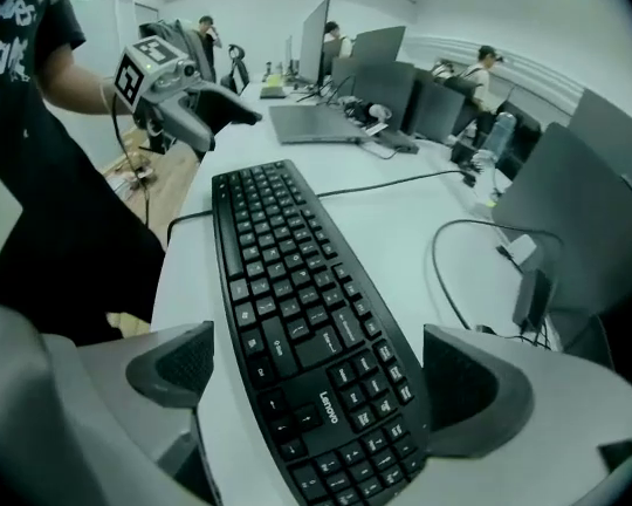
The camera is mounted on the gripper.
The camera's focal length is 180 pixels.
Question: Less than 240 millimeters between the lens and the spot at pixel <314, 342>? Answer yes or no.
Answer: yes

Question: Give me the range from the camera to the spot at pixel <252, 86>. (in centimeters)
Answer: Roughly 99.9 centimeters from the viewpoint.

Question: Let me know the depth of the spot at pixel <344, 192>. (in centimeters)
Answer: Its depth is about 28.4 centimeters.

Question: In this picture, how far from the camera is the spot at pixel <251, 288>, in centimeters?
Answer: Roughly 16.6 centimeters.

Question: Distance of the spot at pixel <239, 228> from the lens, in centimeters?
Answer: Estimated at 19.6 centimeters.

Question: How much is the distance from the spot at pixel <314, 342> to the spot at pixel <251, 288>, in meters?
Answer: Approximately 0.078 meters.

